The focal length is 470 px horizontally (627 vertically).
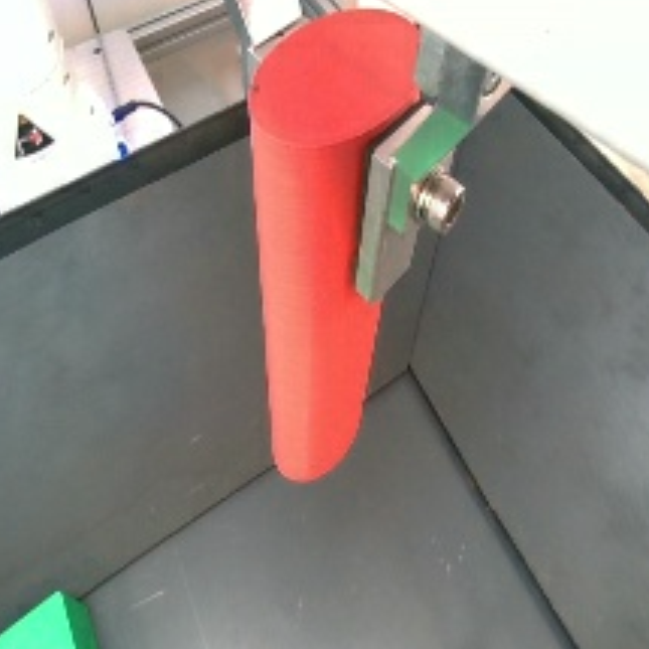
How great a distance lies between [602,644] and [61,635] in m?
0.395

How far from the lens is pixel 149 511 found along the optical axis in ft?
1.258

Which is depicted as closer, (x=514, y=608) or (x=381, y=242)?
(x=381, y=242)

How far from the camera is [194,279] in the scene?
14.51 inches

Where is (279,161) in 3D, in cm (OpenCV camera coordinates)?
(-1.2, -3.3, 12.7)

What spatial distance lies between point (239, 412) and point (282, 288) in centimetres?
26.0

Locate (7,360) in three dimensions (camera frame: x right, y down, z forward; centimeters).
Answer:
(-22.6, 2.0, 32.3)

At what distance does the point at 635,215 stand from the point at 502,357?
0.420ft

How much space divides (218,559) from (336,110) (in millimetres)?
343

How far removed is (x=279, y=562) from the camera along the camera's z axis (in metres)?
0.397

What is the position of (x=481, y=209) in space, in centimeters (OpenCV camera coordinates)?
(14.3, -7.9, 43.7)

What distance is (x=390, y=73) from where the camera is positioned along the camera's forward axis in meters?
0.136

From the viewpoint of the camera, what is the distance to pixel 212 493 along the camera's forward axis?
404 millimetres

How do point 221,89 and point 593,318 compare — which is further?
point 221,89

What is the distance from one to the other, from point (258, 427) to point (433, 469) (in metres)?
0.162

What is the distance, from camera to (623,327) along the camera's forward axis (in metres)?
0.367

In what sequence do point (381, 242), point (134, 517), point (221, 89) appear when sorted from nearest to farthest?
point (381, 242) → point (134, 517) → point (221, 89)

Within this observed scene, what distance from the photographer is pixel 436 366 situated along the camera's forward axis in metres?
0.455

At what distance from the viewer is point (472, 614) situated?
15.29 inches

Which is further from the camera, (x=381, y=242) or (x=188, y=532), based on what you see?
(x=188, y=532)

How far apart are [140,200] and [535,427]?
0.344 m

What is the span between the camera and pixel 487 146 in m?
0.436

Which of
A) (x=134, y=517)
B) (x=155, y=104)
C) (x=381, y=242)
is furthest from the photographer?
(x=155, y=104)
